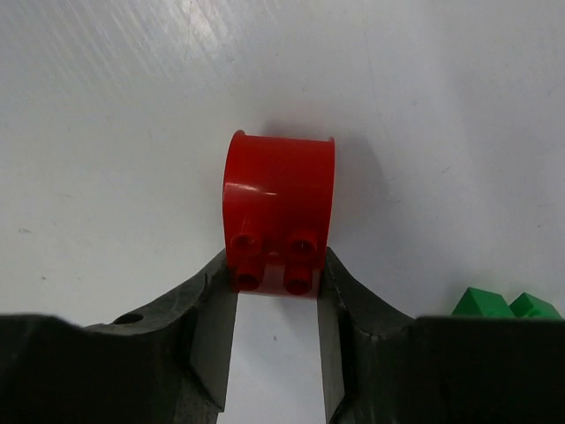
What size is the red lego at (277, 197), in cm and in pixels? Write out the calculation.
Physical size ≈ 5.4 cm
Edge pixels: (269, 293), (282, 139)
Apparent size = √((282 − 269)² + (293 − 139)²) = 155 px
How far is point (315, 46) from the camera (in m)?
0.115
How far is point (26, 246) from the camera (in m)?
0.172
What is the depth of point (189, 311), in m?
0.079
